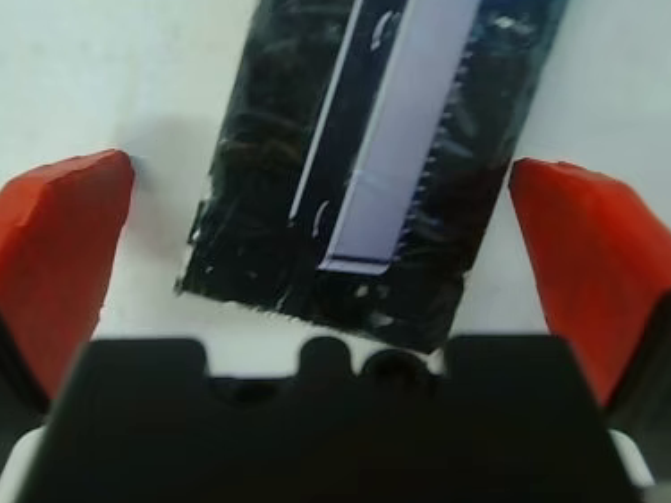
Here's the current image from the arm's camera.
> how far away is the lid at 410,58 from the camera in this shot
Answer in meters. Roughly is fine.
Approximately 0.10 m.
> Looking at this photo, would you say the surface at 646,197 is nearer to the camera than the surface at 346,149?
No.
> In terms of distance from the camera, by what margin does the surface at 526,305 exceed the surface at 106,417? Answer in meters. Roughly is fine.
Approximately 0.09 m.
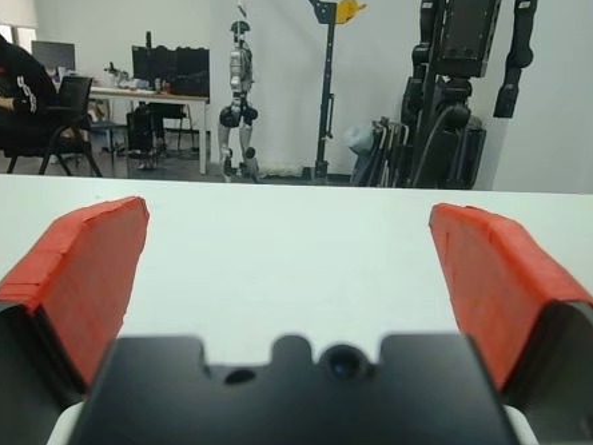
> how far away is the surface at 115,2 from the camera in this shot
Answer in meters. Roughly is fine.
Approximately 3.99 m.
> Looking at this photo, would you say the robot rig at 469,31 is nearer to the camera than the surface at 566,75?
Yes.
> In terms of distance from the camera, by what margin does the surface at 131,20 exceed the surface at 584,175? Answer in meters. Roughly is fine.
Approximately 1.03 m.
